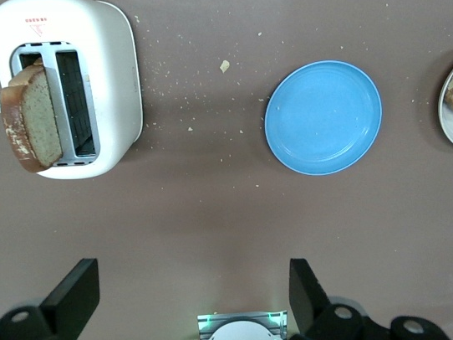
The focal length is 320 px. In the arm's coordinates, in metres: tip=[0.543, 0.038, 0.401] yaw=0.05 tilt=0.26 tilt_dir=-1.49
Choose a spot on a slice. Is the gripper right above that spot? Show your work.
Slice: pixel (27, 114)
Where the gripper would land: (207, 96)
Gap right in the image ≈ -0.181 m
Gap up in the image ≈ 0.032 m, after correcting for the viewing angle (in raw pixels, the point is below the landing spot)
Image right, in the arm's axes = (cos(yaw), sin(yaw)) = (cos(0.05), sin(0.05)) = (0.999, 0.050)
Image up, in the arm's axes = (-sin(yaw), cos(yaw)) = (-0.050, 0.999)
Move = gap right * image right + gap up * image up = -0.181 * (0.999, 0.050) + 0.032 * (-0.050, 0.999) = (-0.182, 0.023) m
New position = tip + move = (0.543, 0.038) + (-0.182, 0.023) = (0.361, 0.061) m
Length of the move = sqrt((-0.182)^2 + 0.023^2) = 0.183 m
Lined up (within 0.02 m)? 0.183 >= 0.02, so no
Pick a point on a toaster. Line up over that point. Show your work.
Toaster: pixel (80, 36)
Where the gripper would land: (207, 96)
Gap right in the image ≈ -0.138 m
Gap up in the image ≈ 0.105 m
Image right, in the arm's axes = (cos(yaw), sin(yaw)) = (cos(0.05), sin(0.05)) = (0.999, 0.050)
Image up, in the arm's axes = (-sin(yaw), cos(yaw)) = (-0.050, 0.999)
Move = gap right * image right + gap up * image up = -0.138 * (0.999, 0.050) + 0.105 * (-0.050, 0.999) = (-0.143, 0.098) m
New position = tip + move = (0.543, 0.038) + (-0.143, 0.098) = (0.400, 0.136) m
Length of the move = sqrt((-0.143)^2 + 0.098^2) = 0.173 m
Lined up to begin with (within 0.02 m)? 0.173 >= 0.02, so no
